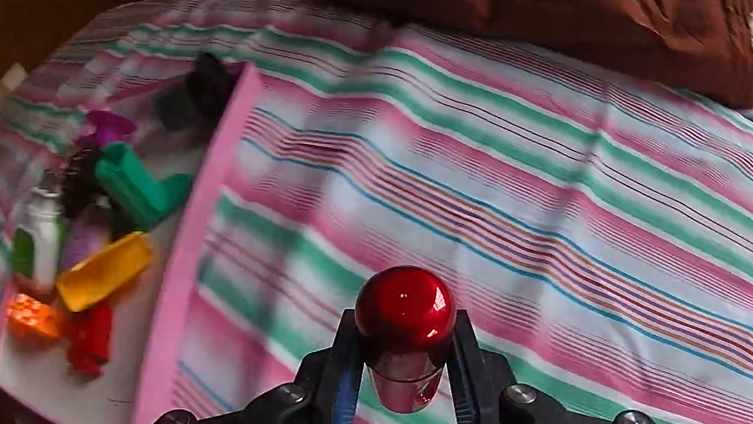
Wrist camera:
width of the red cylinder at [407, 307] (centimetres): 2.6
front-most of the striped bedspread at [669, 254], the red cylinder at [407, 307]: red cylinder
